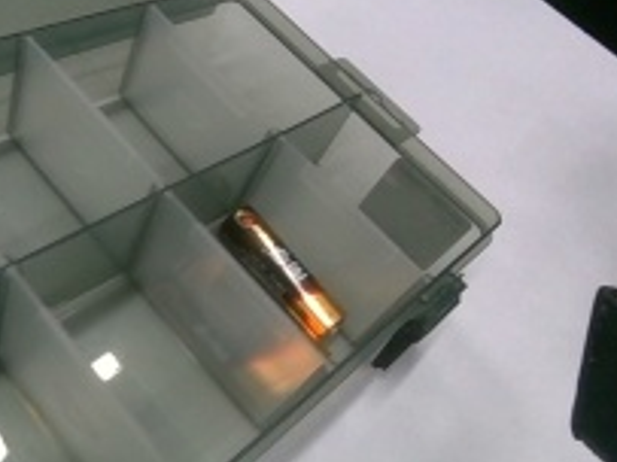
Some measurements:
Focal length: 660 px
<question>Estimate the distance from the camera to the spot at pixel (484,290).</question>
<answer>27.1 centimeters</answer>
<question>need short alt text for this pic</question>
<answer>Battery in a divided plastic case</answer>
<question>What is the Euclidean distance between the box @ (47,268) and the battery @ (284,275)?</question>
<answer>8.0 centimeters</answer>
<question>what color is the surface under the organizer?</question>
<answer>White</answer>
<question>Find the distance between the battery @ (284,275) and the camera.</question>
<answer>20.8 centimeters</answer>
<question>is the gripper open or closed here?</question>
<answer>Can't tell for sure, since only part of a dark shape shows at the right edge.</answer>
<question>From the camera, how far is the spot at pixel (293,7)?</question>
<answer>33.7 centimeters</answer>
